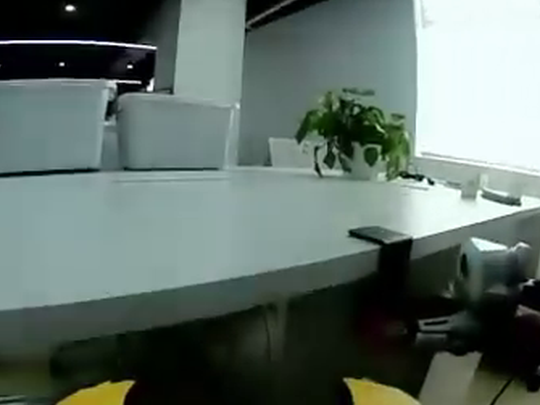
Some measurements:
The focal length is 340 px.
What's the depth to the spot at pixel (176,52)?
~315.3 centimetres.
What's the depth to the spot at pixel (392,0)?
~279.8 centimetres.
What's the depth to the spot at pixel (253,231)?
~32.8 centimetres.
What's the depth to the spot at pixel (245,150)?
~497.0 centimetres.
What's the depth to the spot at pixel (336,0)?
~340.7 centimetres.
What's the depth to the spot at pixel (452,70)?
~239.6 centimetres.
